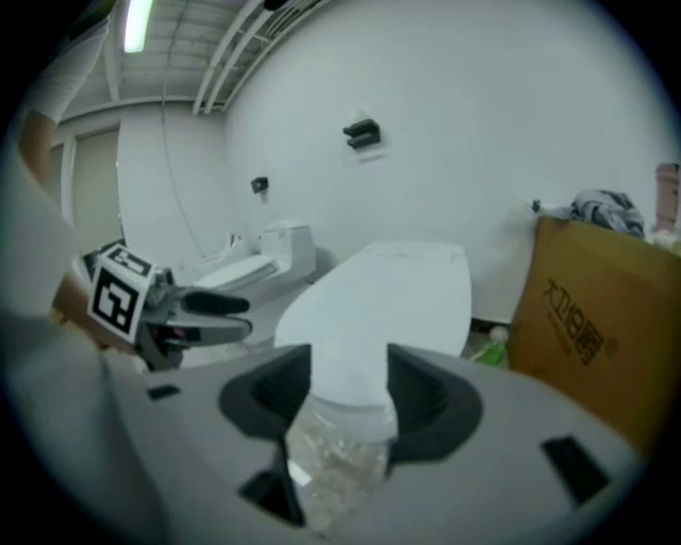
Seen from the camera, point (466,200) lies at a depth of 22.8 inches.
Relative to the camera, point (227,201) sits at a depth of 76.8 inches.
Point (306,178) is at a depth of 42.1 inches.
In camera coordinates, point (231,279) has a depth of 26.1 inches.
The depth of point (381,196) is 32.0 inches.
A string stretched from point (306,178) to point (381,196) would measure 23.7 inches.
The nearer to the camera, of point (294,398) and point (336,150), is point (294,398).
